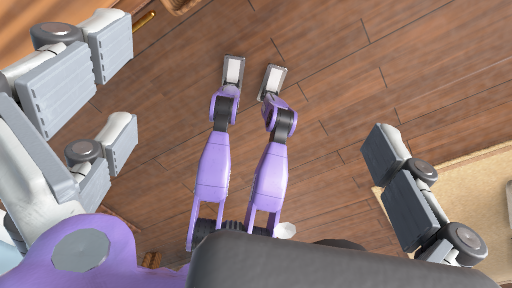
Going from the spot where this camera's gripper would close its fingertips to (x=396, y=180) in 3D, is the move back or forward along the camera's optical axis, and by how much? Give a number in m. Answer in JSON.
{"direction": "back", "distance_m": 0.025}

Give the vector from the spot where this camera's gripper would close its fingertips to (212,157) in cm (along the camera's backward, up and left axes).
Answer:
(-73.0, -5.9, 13.7)

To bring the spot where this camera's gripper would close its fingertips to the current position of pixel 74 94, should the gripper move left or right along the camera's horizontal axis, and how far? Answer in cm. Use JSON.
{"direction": "left", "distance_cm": 6.0}

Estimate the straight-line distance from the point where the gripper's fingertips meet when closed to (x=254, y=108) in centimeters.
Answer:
136.5

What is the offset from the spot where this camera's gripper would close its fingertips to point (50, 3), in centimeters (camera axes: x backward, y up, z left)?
(-31.8, 21.8, 34.4)

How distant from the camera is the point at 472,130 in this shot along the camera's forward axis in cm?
155.3

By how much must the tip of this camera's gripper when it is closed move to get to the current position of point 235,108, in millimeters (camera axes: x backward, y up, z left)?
(-771, 99, 68)

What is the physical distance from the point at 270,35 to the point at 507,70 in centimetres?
113.1

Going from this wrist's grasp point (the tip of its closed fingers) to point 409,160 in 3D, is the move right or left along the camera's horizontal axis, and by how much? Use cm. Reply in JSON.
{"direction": "right", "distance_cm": 7.1}

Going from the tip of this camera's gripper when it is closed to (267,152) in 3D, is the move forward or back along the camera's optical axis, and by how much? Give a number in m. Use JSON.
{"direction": "forward", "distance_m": 0.770}

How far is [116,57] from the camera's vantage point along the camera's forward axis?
116 mm

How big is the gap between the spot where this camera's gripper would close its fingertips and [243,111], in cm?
137.9

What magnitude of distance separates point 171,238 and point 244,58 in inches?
66.84

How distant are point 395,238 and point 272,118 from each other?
186.9 cm

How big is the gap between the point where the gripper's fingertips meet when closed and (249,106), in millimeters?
1360

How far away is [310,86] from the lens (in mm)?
1414

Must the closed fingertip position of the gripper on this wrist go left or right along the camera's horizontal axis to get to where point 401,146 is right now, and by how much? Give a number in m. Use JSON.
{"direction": "right", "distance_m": 0.071}

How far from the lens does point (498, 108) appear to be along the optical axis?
4.790 feet

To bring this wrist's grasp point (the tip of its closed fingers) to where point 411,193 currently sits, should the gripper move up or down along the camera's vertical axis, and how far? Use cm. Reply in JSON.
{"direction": "down", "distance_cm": 3.8}

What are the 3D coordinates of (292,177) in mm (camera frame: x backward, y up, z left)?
(-1834, -218, -237)
